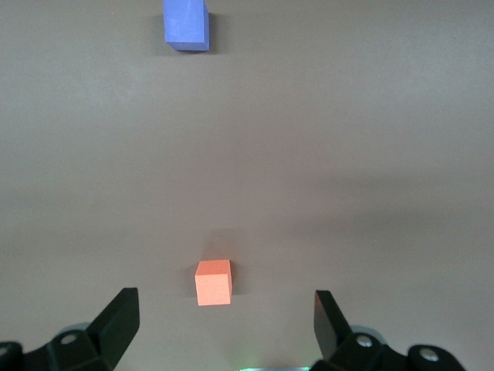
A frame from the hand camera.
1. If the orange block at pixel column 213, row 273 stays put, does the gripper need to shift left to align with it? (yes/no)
Yes
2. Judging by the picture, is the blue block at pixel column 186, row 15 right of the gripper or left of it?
left
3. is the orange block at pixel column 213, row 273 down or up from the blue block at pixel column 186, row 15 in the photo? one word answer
down
